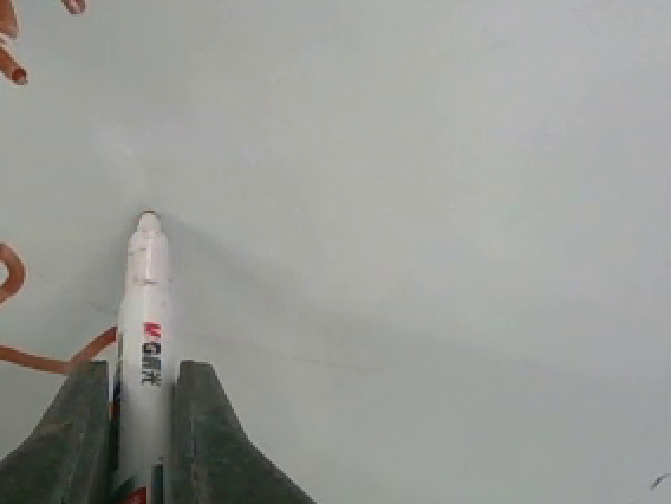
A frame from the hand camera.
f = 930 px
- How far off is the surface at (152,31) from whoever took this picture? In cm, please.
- 15.6 centimeters
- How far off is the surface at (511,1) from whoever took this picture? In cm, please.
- 17.3 centimeters
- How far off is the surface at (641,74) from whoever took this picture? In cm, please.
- 18.9 centimeters
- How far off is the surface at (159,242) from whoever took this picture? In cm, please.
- 16.8 centimeters
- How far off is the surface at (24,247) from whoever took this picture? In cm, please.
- 17.0 centimeters
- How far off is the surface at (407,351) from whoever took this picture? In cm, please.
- 20.8 centimeters
